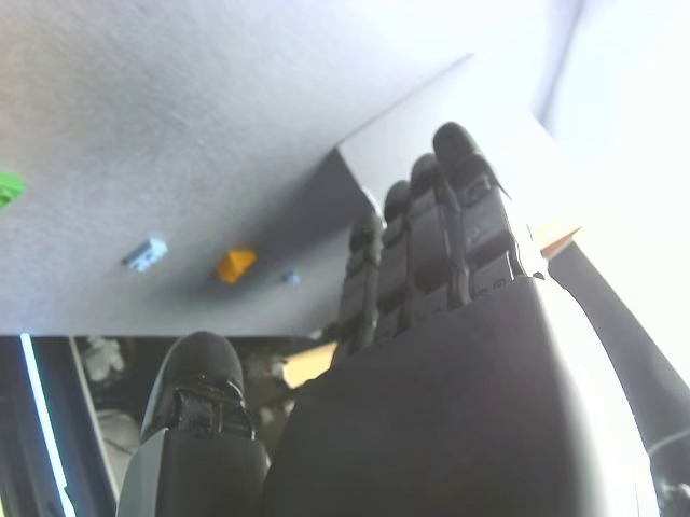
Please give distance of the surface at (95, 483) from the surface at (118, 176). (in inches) 21.2in.
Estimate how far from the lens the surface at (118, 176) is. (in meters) 0.236m.
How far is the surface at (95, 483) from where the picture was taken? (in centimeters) 52.5cm.
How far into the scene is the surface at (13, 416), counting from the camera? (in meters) 0.475m.
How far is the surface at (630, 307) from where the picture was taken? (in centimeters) 55.8cm.
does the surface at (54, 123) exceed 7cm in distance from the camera Yes.
